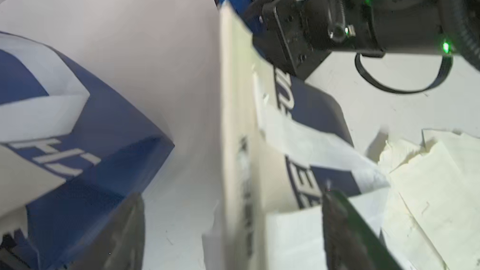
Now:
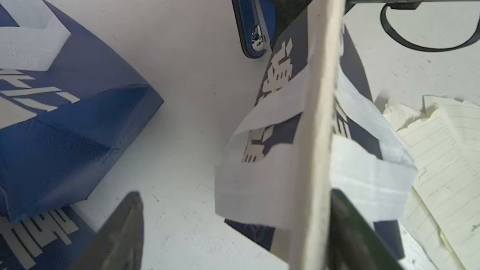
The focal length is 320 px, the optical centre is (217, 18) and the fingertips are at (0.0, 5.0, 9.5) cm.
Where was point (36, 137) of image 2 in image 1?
[62, 197]
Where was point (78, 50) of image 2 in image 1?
[96, 106]
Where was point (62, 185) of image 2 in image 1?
[84, 235]
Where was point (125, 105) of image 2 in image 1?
[140, 156]
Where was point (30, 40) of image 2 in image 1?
[58, 108]
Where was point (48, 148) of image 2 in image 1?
[73, 204]
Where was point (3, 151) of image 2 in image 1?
[35, 211]
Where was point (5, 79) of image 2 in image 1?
[36, 146]
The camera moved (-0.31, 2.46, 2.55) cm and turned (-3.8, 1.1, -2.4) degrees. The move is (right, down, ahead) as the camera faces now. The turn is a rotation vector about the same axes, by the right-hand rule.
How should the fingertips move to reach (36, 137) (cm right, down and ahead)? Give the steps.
Match in image 1: (62, 197)
Lens distortion: small, but non-square pixels can throw off triangulation
Depth ≈ 17.3 cm
Right of the camera ≈ -9.9 cm
Down from the camera ≈ 6.1 cm
From the fingertips = (right, down, depth) - fingertips = (-9.9, 6.1, 17.3) - (0.0, 5.0, 9.5) = (-9.9, 1.1, 7.8) cm
If I closed now, would that point be between the fingertips? no
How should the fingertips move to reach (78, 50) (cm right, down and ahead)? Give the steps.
Match in image 1: (96, 106)
Lens distortion: small, but non-square pixels can throw off triangulation
Depth ≈ 24.5 cm
Right of the camera ≈ -10.8 cm
Down from the camera ≈ 2.3 cm
From the fingertips = (right, down, depth) - fingertips = (-10.8, 2.3, 24.5) - (0.0, 5.0, 9.5) = (-10.8, -2.7, 15.0) cm
If I closed now, would that point be between the fingertips? no
